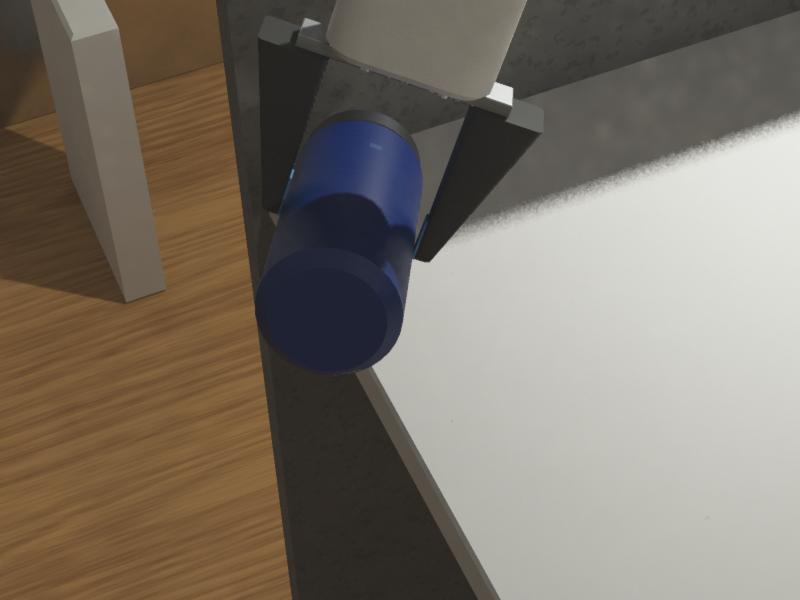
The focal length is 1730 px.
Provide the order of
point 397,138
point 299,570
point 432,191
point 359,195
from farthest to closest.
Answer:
point 299,570
point 432,191
point 397,138
point 359,195

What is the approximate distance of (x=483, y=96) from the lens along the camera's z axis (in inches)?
28.06

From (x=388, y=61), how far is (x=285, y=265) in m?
0.093

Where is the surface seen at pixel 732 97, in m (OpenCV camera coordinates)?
(0.193, -0.118, 1.005)

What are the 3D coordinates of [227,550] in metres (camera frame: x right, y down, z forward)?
(-0.155, 0.226, 1.559)

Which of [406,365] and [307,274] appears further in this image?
[406,365]

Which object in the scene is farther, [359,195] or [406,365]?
[406,365]

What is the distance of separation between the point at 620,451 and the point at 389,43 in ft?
0.834

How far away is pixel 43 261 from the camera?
1.795m

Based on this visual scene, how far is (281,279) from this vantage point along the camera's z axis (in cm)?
70.2

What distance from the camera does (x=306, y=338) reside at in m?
0.715

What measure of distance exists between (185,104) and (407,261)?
1.251 m

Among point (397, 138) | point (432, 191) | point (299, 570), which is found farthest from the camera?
point (299, 570)

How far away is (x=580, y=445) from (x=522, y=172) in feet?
0.623

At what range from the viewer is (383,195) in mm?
750

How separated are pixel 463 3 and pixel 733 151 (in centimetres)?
33.4

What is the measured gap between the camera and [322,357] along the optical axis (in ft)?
2.358

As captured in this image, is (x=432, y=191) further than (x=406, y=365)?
Yes

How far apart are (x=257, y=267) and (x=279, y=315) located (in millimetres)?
314

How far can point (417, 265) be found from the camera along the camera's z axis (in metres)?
0.924

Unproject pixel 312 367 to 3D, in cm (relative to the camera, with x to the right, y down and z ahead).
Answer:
(-3.6, 2.8, 72.2)

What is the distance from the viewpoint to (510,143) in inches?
28.75

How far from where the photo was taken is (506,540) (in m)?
0.810
